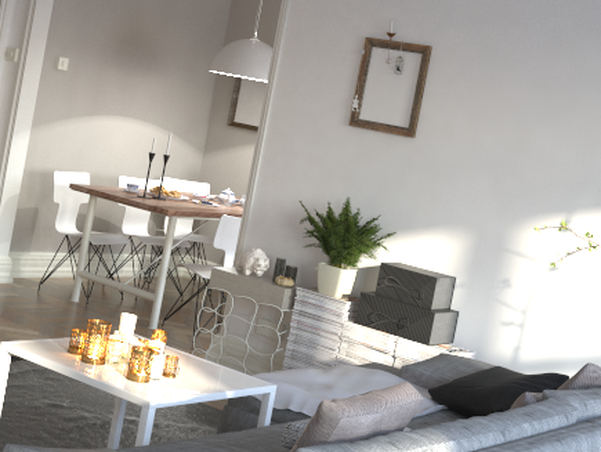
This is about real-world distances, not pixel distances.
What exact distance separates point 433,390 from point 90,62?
4.53 meters

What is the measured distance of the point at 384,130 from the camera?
6.25m

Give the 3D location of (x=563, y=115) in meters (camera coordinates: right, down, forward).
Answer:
(1.22, -0.52, 5.72)

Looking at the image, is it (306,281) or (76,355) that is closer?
(76,355)

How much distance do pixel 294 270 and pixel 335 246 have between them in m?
0.38

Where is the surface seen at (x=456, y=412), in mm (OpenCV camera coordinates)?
(605, 721, 4819)

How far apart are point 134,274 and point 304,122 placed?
94.1 inches

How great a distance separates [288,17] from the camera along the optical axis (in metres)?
6.64

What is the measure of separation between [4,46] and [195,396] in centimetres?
448

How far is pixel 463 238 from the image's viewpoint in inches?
236

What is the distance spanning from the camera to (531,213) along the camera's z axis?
5.80 metres

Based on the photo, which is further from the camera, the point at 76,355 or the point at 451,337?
the point at 451,337

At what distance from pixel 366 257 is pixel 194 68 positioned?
358 cm

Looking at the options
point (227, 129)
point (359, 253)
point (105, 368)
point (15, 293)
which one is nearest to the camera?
point (105, 368)

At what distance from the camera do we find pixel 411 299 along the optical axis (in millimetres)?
5931

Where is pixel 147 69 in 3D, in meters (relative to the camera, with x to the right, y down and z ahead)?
(-1.13, -1.15, 8.98)

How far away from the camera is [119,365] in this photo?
4256 mm

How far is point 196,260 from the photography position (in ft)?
31.8

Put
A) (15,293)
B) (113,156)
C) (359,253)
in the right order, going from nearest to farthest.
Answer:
(359,253), (15,293), (113,156)

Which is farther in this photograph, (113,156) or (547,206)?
(113,156)

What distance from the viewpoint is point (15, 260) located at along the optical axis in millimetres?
8306

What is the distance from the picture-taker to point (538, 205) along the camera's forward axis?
5.78 m

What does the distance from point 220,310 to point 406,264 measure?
200 centimetres
